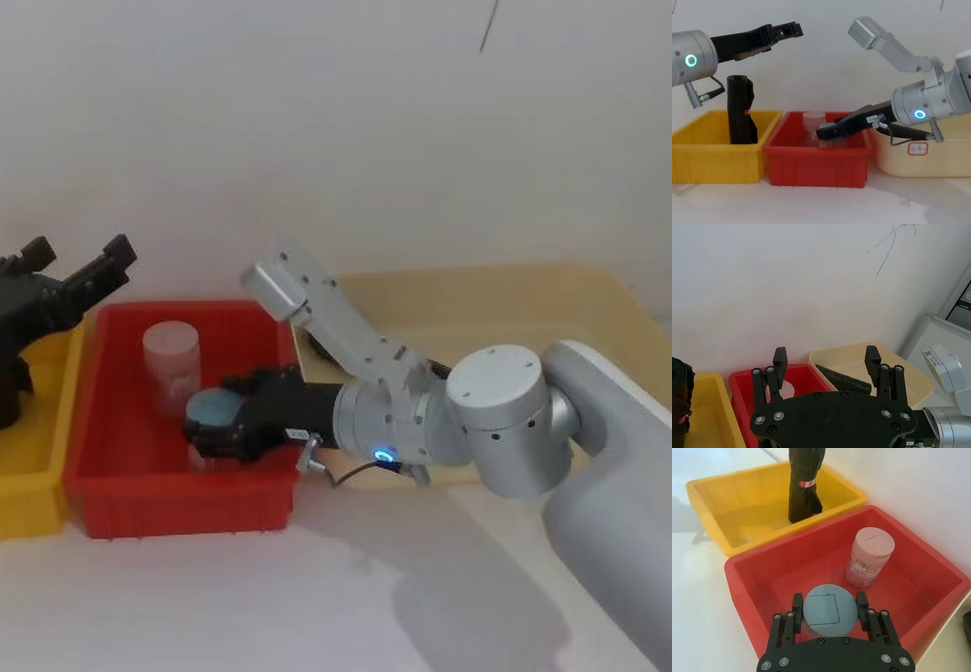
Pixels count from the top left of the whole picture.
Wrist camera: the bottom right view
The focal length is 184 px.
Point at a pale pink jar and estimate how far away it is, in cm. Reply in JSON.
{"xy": [869, 557], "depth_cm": 21.9}
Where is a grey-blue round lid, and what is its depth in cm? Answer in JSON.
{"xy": [829, 609], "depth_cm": 16.2}
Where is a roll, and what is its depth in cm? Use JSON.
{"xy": [804, 480], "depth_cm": 27.2}
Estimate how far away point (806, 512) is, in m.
0.316
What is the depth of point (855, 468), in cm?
32.8
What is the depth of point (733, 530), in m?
0.322
